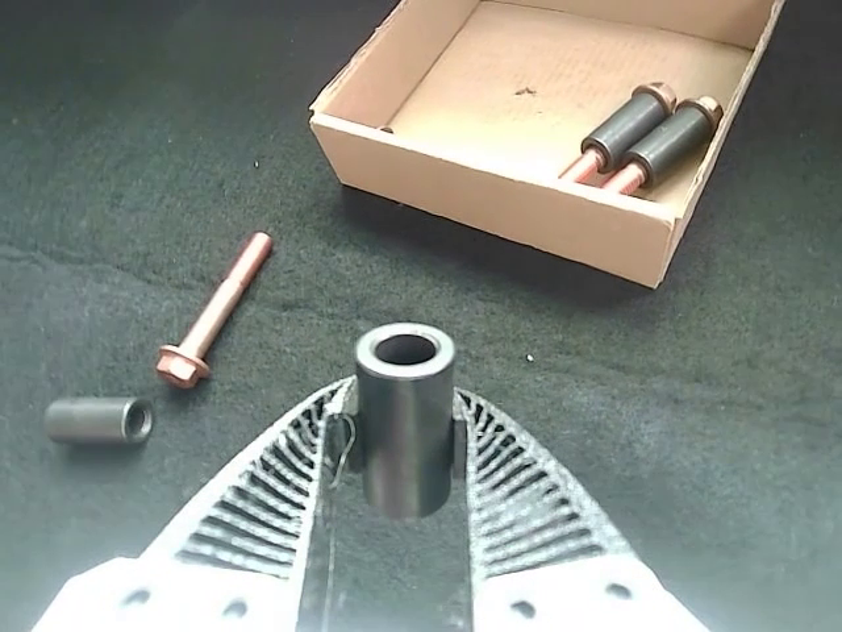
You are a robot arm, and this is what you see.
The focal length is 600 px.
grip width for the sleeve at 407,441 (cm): 2
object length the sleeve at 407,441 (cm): 4
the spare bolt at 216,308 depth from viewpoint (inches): 10
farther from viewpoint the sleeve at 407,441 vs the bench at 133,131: bench
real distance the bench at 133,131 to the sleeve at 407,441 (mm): 319
